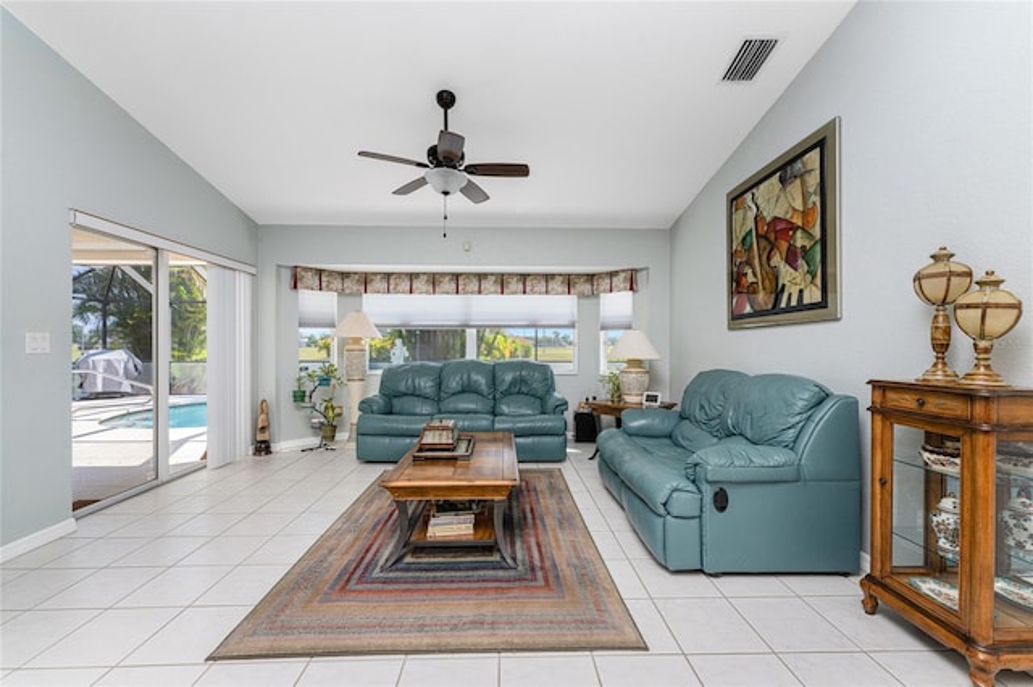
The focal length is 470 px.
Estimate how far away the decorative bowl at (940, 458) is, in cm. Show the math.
Opposite edges: (919, 452), (960, 462)
Real span ≈ 16.1 cm
Span in pixels = √((960 − 919)² + (462 − 452)²) = 42 px
Depth = focal length × real span ÷ span in pixels = 470 × 16.1 ÷ 42 = 180.2 cm
